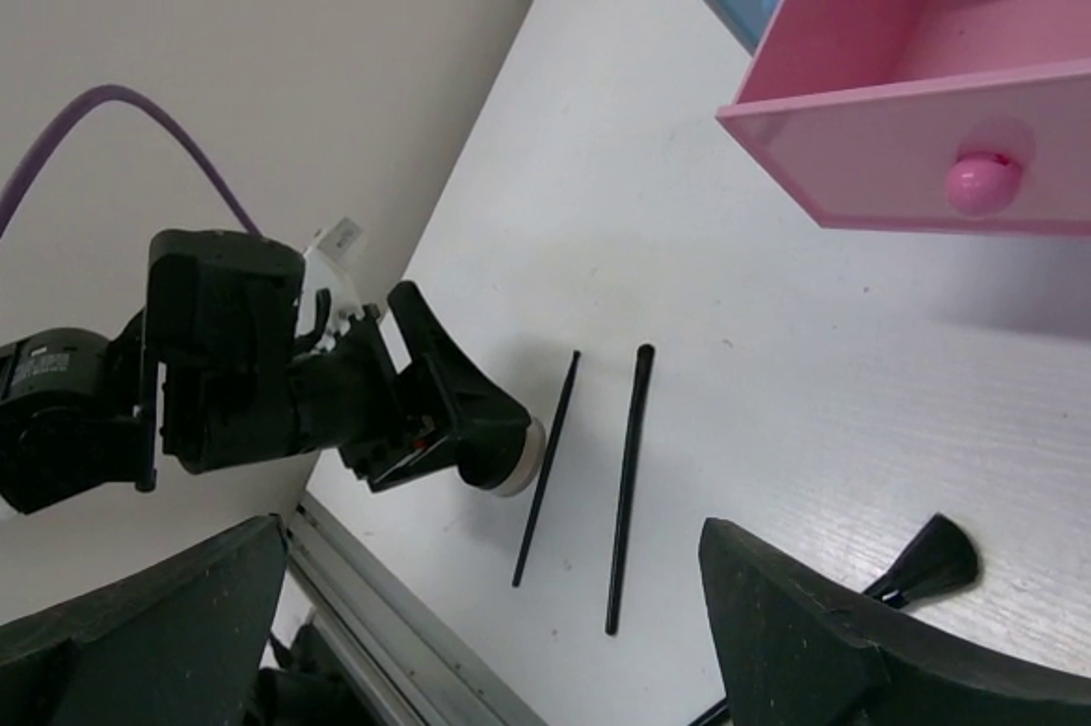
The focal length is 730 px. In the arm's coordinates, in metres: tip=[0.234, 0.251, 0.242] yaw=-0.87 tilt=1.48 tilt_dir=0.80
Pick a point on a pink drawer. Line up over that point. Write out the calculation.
Pink drawer: pixel (896, 112)
Spot straight below the gripper: (931, 704)
Error right in the picture ~ 0.087 m, ignoring height (the point only appears left of the landing spot because of the viewpoint)
Error up in the picture ~ 0.123 m
Picture right, in the arm's axes = (cos(yaw), sin(yaw)) = (cos(-0.87), sin(-0.87)) = (0.645, -0.764)
Picture up, in the arm's axes = (-sin(yaw), cos(yaw)) = (0.764, 0.645)
Move = error right * picture right + error up * picture up = 0.087 * (0.645, -0.764) + 0.123 * (0.764, 0.645) = (0.150, 0.013) m
Target = tip + move = (0.234, 0.251) + (0.150, 0.013) = (0.384, 0.264) m
Length of the move = sqrt(0.150**2 + 0.013**2) = 0.151 m
Lined up before the move (within 0.02 m)? 0.151 >= 0.02, so no
